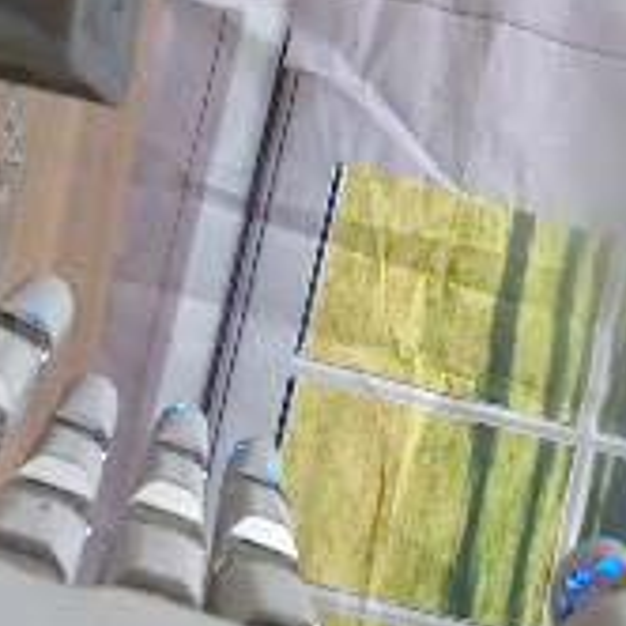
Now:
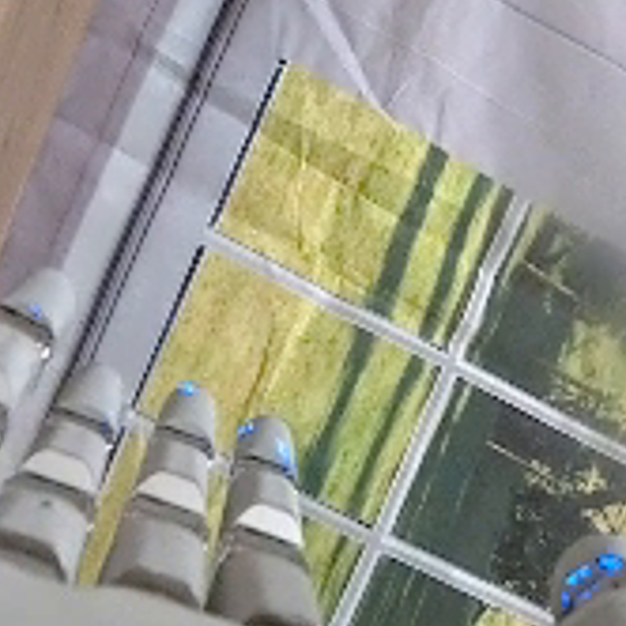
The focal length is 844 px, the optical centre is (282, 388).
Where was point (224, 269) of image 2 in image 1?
[320, 395]
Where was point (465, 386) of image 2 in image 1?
[606, 460]
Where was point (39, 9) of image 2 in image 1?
[89, 183]
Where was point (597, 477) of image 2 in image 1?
out of view
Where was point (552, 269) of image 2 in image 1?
out of view
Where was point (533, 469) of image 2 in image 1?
out of view
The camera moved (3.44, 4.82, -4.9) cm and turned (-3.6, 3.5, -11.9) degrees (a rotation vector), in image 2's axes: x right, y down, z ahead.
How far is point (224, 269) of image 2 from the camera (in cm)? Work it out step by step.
In image 1: (320, 395)
Lens distortion: small, but non-square pixels can throw off triangulation
Depth ≈ 58.4 cm
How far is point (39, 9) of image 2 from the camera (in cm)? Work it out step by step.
In image 1: (89, 183)
Lens distortion: small, but non-square pixels can throw off triangulation
Depth ≈ 45.3 cm
